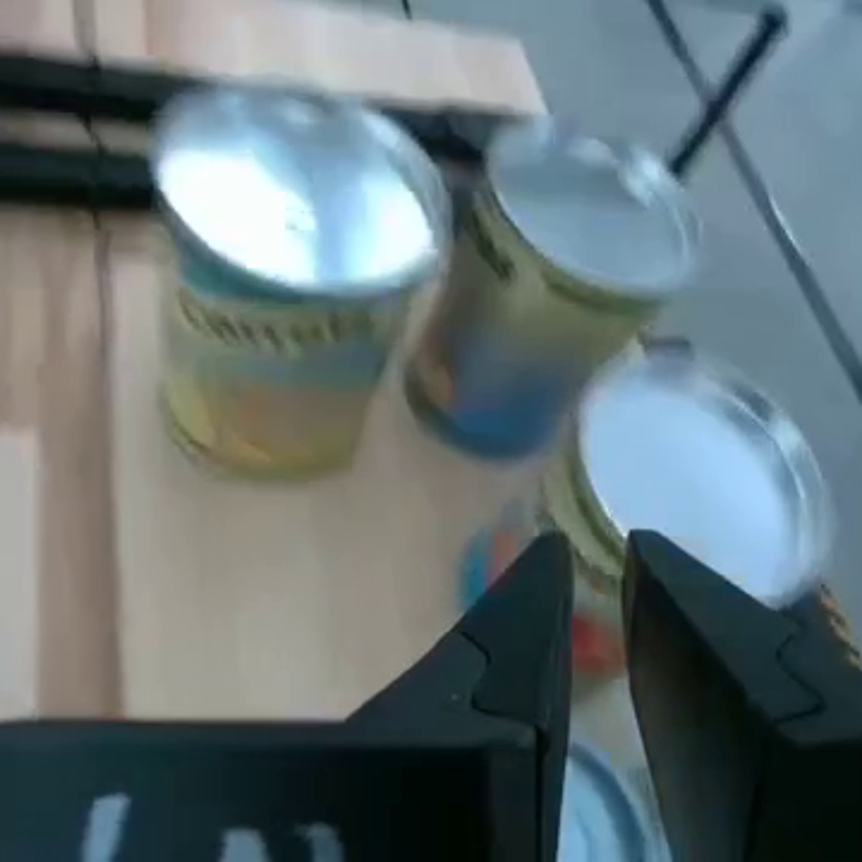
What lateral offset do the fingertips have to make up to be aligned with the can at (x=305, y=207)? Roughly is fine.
Best guess: 6 cm to the left.

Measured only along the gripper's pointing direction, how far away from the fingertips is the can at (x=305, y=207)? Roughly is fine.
Approx. 9 cm.

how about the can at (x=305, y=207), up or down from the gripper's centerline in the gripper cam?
Up, in the image.

